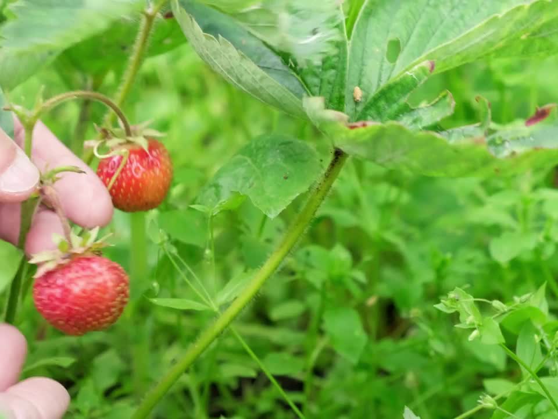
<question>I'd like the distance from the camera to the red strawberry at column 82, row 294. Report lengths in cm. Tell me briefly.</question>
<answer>30.7 centimetres from the camera.</answer>
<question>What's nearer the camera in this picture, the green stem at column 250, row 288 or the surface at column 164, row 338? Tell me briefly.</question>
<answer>The green stem at column 250, row 288 is nearer the lens.</answer>
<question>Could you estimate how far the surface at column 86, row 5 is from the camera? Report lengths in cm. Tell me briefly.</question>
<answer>Approximately 28.3 centimetres.</answer>
